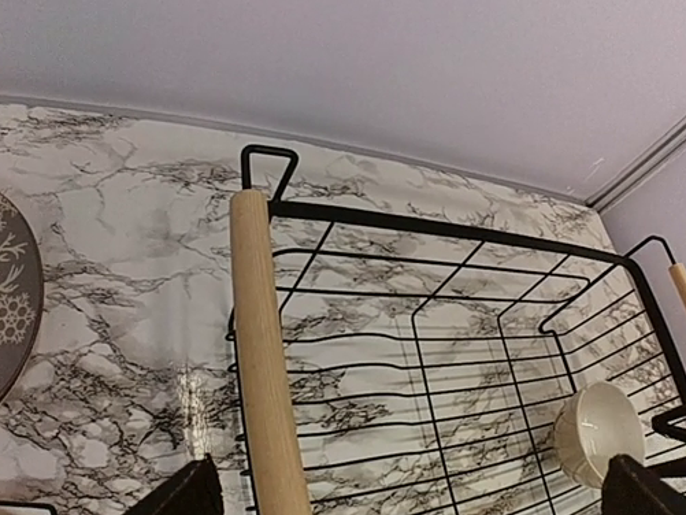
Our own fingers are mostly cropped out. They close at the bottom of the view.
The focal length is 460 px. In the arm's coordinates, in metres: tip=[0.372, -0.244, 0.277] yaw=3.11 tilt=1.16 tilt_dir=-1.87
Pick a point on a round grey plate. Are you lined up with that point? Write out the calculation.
Round grey plate: pixel (0, 260)
Going straight down, the gripper lands at: (304, 510)
Error right in the picture ≈ -0.217 m
Error up in the picture ≈ 0.139 m
Picture right, in the arm's axes = (cos(yaw), sin(yaw)) = (cos(3.11), sin(3.11)) = (-1.000, 0.032)
Picture up, in the arm's axes = (-sin(yaw), cos(yaw)) = (-0.032, -1.000)
Move = error right × picture right + error up × picture up = -0.217 × (-1.000, 0.032) + 0.139 × (-0.032, -1.000) = (0.213, -0.146) m
Goal = tip + move = (0.372, -0.244) + (0.213, -0.146) = (0.585, -0.390) m
Distance to move = √(0.213² + (-0.146)²) = 0.258 m
Lined up (within 0.02 m)? 0.258 ≥ 0.02, so no
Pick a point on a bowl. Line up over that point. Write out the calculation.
Bowl: pixel (599, 426)
Going straight down, the gripper lands at: (304, 510)
Error right in the picture ≈ 0.377 m
Error up in the picture ≈ 0.109 m
Picture right, in the arm's axes = (cos(yaw), sin(yaw)) = (cos(3.11), sin(3.11)) = (-1.000, 0.032)
Picture up, in the arm's axes = (-sin(yaw), cos(yaw)) = (-0.032, -1.000)
Move = error right × picture right + error up × picture up = 0.377 × (-1.000, 0.032) + 0.109 × (-0.032, -1.000) = (-0.380, -0.097) m
Goal = tip + move = (0.372, -0.244) + (-0.380, -0.097) = (-0.008, -0.341) m
Distance to move = √((-0.380)² + (-0.097)²) = 0.392 m
Lined up before moving (within 0.02 m)? 0.392 ≥ 0.02, so no
